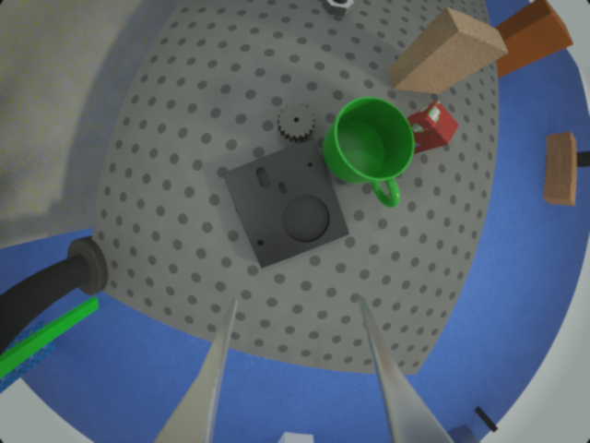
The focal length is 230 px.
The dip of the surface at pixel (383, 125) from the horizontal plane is 89 degrees.
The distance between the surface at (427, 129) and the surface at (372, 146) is 8 centimetres.
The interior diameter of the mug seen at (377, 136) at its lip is 8 centimetres.
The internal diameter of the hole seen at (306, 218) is 5 centimetres.
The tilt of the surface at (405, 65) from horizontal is 90 degrees.
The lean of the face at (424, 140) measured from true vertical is 0 degrees.
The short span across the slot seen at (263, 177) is 1 centimetre.
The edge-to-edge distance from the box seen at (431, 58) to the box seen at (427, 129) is 5 centimetres.
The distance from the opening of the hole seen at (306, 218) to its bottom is 1 centimetre.
